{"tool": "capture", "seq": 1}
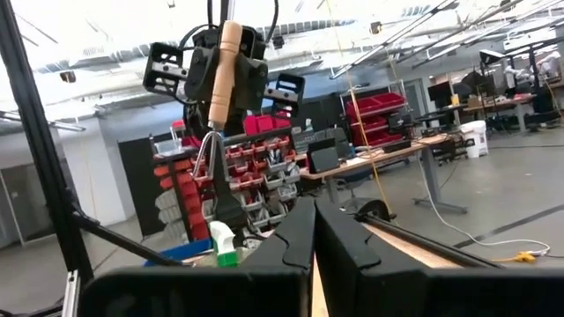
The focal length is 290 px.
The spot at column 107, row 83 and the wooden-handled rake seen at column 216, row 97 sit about four hundred ninety-five centimetres from each other.
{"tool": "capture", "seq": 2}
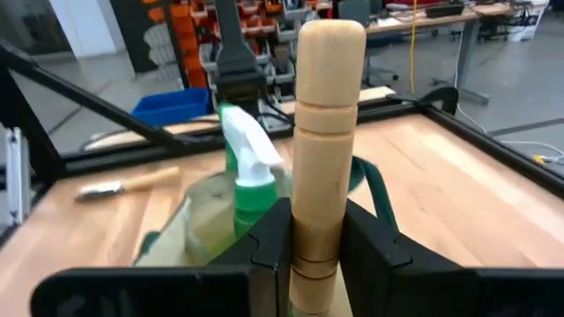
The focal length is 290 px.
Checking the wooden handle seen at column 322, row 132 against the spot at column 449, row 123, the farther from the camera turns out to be the spot at column 449, row 123.
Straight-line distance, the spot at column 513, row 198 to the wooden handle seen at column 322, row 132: forty-one centimetres.
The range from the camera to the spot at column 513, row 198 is thirty-seven centimetres.
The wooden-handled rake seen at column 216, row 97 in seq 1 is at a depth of twenty-seven centimetres.
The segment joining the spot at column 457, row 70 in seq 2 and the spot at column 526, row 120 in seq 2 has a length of seventy-five centimetres.
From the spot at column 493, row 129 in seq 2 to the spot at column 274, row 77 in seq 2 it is one hundred seventy-three centimetres.
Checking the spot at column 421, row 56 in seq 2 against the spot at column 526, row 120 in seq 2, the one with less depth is the spot at column 526, row 120 in seq 2.
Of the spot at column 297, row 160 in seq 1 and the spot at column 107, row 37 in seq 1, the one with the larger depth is the spot at column 107, row 37 in seq 1.
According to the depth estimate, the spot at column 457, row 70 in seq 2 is two hundred sixty-eight centimetres from the camera.
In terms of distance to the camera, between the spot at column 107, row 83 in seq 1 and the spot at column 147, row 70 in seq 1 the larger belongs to the spot at column 107, row 83 in seq 1.
